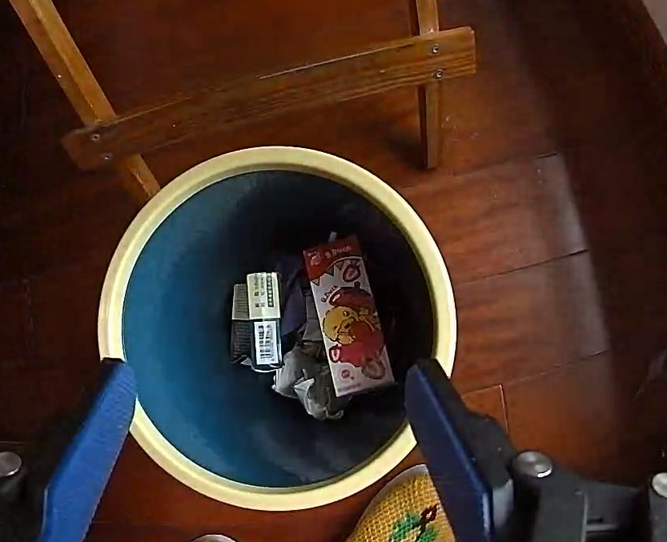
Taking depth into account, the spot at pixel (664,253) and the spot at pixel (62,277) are 832 millimeters apart.
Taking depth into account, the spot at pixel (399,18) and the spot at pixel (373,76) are 289 millimeters apart.
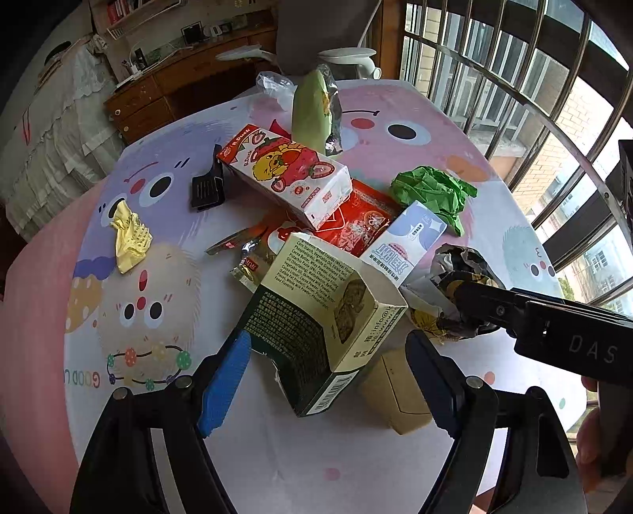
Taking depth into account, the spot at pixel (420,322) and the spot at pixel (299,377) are 98 millimeters apart.
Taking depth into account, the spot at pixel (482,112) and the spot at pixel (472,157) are 1460 millimeters apart.
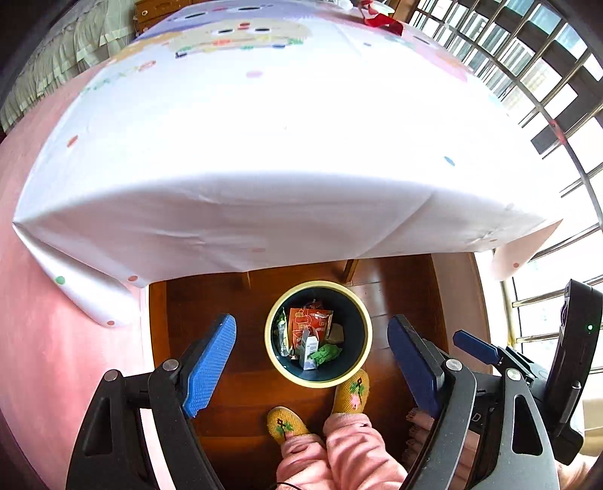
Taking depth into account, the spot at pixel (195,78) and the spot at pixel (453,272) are 890 millimeters apart.
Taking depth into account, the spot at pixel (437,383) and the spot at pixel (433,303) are 924 millimeters apart.
